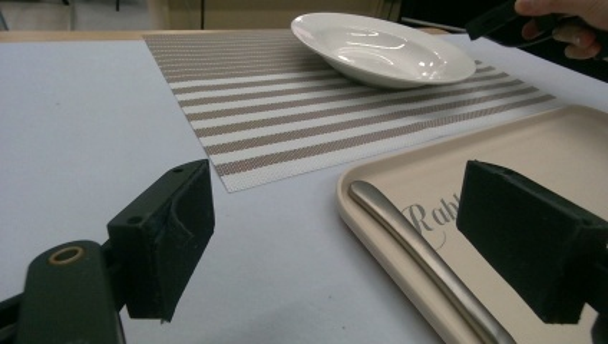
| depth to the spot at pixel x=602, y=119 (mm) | 349 |
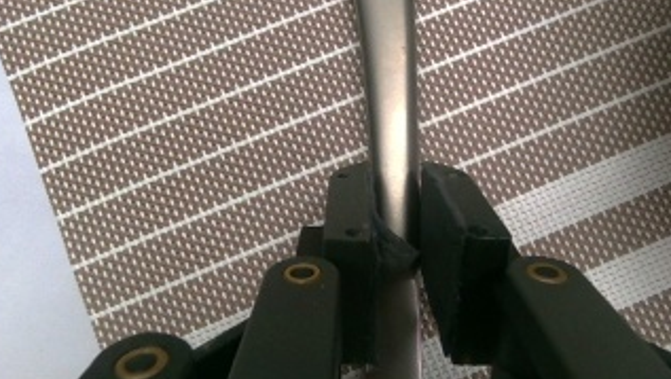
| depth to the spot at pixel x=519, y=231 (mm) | 109 |
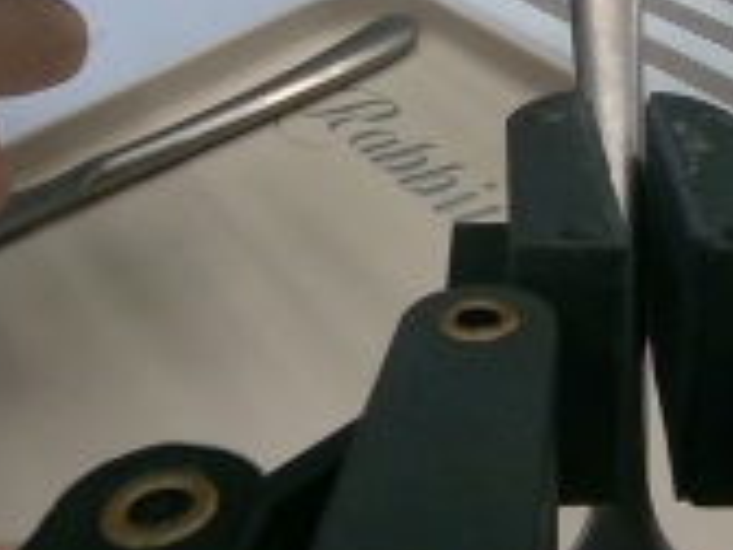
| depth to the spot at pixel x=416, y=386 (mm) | 68 |
